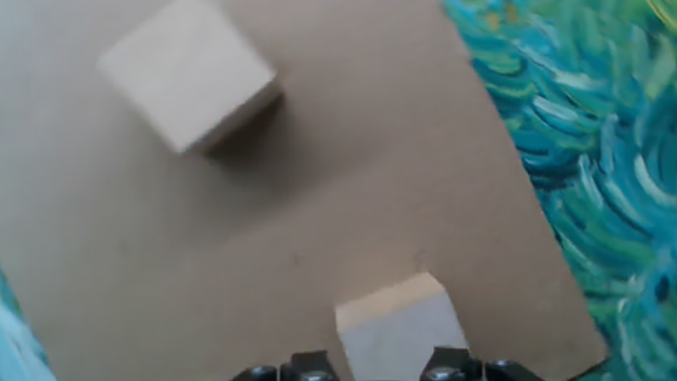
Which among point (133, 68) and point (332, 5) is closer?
point (133, 68)

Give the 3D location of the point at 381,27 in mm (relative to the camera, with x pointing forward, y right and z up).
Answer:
(389, 25, 96)

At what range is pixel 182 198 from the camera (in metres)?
0.39

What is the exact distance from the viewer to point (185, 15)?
32.8 centimetres

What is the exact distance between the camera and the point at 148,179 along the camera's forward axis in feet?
1.27

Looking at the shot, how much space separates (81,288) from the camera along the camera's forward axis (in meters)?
0.39

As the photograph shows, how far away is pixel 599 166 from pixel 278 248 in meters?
0.20

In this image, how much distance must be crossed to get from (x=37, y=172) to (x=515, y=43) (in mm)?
285

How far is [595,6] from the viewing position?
39.6cm

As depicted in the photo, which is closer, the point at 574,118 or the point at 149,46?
the point at 149,46

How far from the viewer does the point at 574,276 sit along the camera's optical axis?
399mm

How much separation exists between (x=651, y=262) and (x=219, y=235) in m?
0.26

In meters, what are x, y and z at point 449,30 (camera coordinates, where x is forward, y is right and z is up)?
(0.391, 0.066, 0.095)

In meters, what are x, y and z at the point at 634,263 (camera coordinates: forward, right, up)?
(0.399, 0.182, -0.045)

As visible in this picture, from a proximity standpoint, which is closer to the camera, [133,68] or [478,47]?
[133,68]

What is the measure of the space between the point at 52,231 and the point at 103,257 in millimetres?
32

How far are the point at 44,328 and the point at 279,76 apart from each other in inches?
7.54

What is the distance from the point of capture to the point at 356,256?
0.39 meters

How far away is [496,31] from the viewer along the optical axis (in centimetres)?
39.5

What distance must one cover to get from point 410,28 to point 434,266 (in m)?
0.14

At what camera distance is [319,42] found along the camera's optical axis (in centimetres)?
38.8
